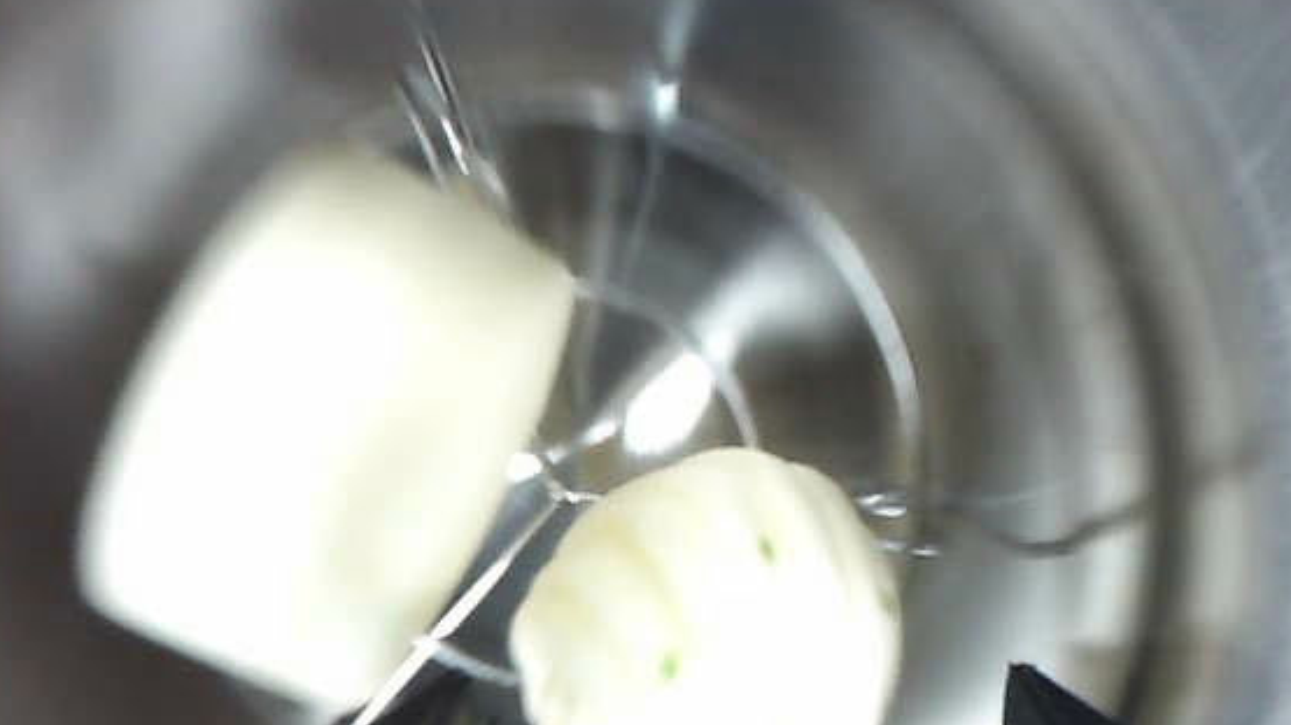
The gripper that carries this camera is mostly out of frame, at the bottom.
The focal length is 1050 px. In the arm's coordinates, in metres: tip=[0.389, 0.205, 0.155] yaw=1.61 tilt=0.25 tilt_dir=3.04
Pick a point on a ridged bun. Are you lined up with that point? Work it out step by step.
Ridged bun: at (707, 653)
Where the gripper would land: (744, 687)
Error right in the picture ≈ -0.005 m
Error up in the picture ≈ 0.004 m
Picture right, in the arm's axes = (cos(yaw), sin(yaw)) = (cos(1.61), sin(1.61)) = (-0.039, 0.999)
Picture up, in the arm's axes = (-sin(yaw), cos(yaw)) = (-0.999, -0.039)
Move = error right × picture right + error up × picture up = -0.005 × (-0.039, 0.999) + 0.004 × (-0.999, -0.039) = (-0.004, -0.005) m
New position = tip + move = (0.389, 0.205) + (-0.004, -0.005) = (0.385, 0.200) m
Distance to move = √((-0.004)² + (-0.005)²) = 0.006 m
Lined up (within 0.02 m)? 0.006 < 0.02, so yes
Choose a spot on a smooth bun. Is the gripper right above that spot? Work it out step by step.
Smooth bun: at (325, 418)
Where the gripper would land: (744, 687)
Error right in the picture ≈ -0.046 m
Error up in the picture ≈ 0.034 m
Picture right, in the arm's axes = (cos(yaw), sin(yaw)) = (cos(1.61), sin(1.61)) = (-0.039, 0.999)
Picture up, in the arm's axes = (-sin(yaw), cos(yaw)) = (-0.999, -0.039)
Move = error right × picture right + error up × picture up = -0.046 × (-0.039, 0.999) + 0.034 × (-0.999, -0.039) = (-0.032, -0.047) m
New position = tip + move = (0.389, 0.205) + (-0.032, -0.047) = (0.357, 0.158) m
Distance to move = √((-0.032)² + (-0.047)²) = 0.057 m
Lined up (within 0.02 m)? 0.057 ≥ 0.02, so no
